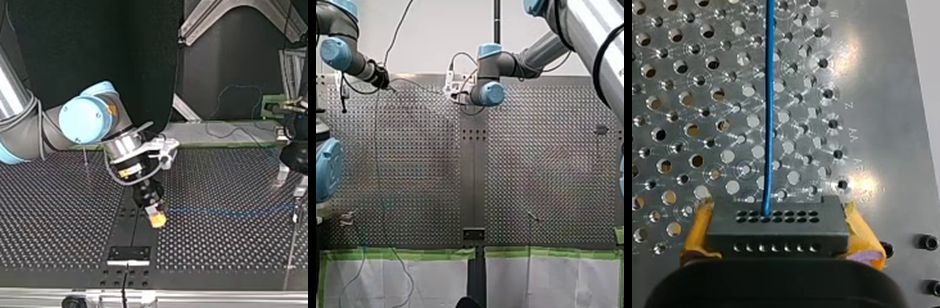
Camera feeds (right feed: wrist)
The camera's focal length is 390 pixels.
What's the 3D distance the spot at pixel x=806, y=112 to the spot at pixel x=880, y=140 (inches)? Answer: 2.0 inches
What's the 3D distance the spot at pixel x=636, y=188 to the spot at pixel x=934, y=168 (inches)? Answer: 7.6 inches
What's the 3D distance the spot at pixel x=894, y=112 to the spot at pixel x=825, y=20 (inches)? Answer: 2.9 inches
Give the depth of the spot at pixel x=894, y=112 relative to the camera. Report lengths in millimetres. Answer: 259 millimetres
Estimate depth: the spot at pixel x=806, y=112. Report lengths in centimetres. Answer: 25.1 centimetres
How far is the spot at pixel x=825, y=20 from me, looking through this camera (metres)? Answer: 0.256 metres
